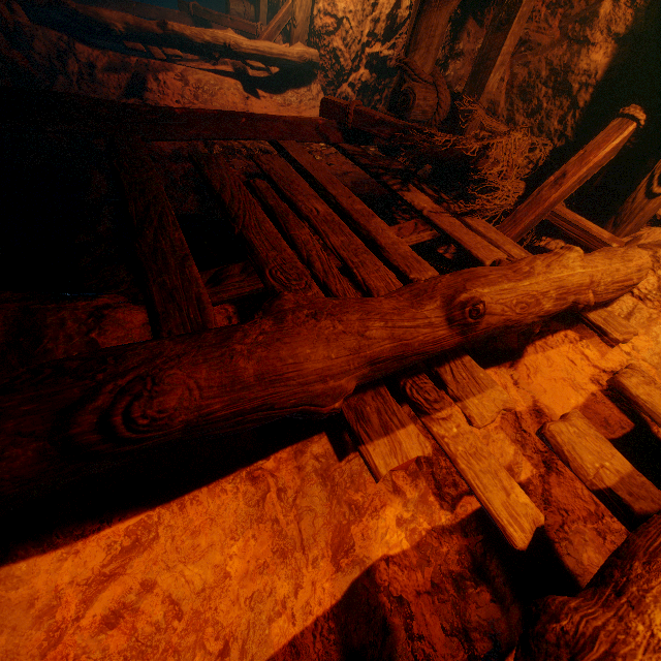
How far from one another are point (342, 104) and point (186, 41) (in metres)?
3.69

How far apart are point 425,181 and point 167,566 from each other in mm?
3298

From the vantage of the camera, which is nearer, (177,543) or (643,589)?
(643,589)

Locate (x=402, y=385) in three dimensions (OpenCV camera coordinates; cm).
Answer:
(30, 23, 138)

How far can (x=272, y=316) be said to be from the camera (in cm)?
110

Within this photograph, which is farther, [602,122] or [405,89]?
[405,89]

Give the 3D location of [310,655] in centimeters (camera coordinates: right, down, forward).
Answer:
(-7, 111, 113)

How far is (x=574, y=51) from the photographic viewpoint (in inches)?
116

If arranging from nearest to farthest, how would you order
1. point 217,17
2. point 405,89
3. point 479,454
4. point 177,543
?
point 177,543 < point 479,454 < point 405,89 < point 217,17

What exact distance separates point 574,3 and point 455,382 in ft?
12.3

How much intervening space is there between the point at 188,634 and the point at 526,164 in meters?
3.93

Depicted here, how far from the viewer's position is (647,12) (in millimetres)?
2504

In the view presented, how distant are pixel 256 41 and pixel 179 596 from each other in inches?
282

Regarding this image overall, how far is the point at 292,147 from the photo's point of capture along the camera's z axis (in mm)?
3020

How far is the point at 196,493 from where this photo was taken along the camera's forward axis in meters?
1.17

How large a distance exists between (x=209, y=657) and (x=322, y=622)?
0.39m

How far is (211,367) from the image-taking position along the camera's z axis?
0.90m

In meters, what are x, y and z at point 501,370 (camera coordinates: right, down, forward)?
(1.04, 0.24, 2.01)

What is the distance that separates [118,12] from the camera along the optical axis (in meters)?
4.58

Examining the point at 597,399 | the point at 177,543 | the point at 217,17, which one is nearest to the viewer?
the point at 177,543

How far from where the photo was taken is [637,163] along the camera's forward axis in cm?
254

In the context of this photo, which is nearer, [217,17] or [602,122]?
[602,122]

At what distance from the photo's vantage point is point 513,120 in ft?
11.5
